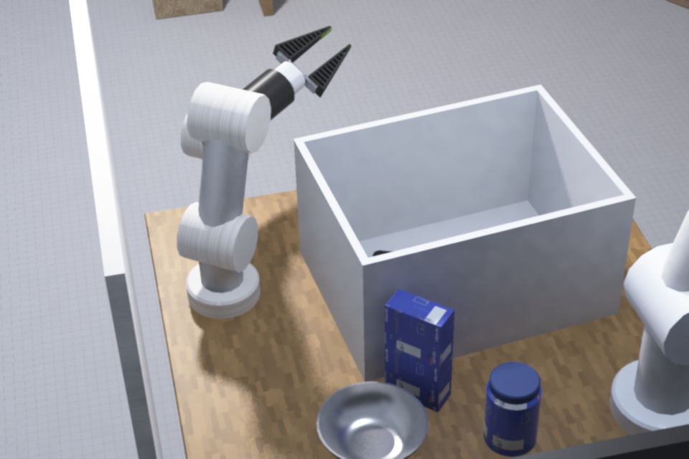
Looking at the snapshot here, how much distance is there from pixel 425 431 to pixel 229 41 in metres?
2.692

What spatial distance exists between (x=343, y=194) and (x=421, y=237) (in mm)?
159

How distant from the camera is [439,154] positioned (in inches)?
80.22

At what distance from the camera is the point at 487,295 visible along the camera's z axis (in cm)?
183.7

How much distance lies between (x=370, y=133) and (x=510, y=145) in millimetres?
248

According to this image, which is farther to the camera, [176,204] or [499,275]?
[176,204]

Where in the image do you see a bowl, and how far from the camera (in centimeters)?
(372,422), 179.7 centimeters

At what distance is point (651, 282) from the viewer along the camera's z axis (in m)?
1.662

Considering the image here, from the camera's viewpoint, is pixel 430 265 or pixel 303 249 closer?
pixel 430 265

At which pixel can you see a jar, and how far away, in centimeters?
(512, 409), 168.5 centimeters

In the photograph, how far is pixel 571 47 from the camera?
416.2 centimetres

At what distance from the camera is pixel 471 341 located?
188.4cm

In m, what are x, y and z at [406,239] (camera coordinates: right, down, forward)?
(0.099, 0.017, 2.093)

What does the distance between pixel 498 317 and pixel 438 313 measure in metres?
0.172

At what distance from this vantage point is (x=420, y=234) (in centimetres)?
210.3

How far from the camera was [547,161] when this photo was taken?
2047mm

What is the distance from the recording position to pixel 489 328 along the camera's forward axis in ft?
6.166

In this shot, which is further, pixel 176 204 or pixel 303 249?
pixel 176 204

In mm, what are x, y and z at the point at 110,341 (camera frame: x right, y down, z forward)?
(-568, 272, 3192)
